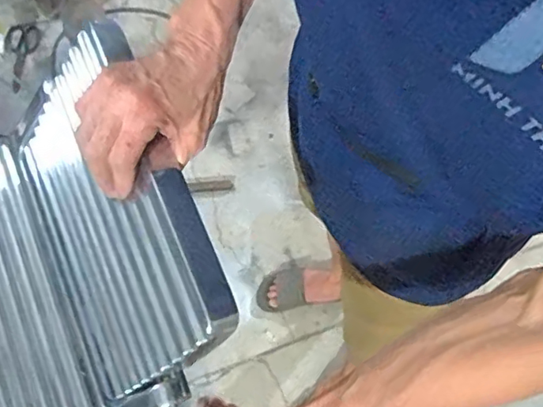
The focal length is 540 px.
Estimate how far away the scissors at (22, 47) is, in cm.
171.5
